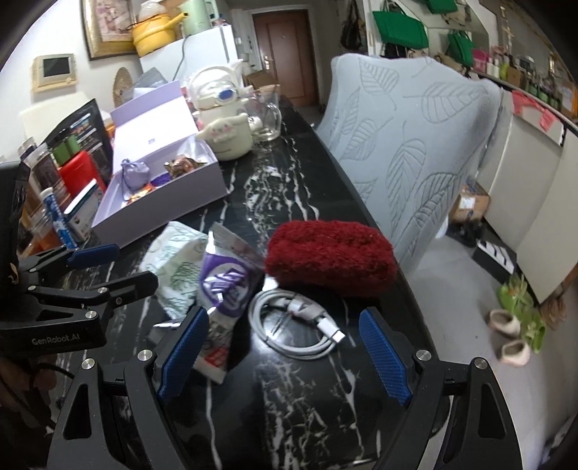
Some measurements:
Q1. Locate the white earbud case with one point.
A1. This photo doesn't show any white earbud case.

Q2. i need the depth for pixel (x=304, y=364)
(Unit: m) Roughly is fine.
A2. 0.15 meters

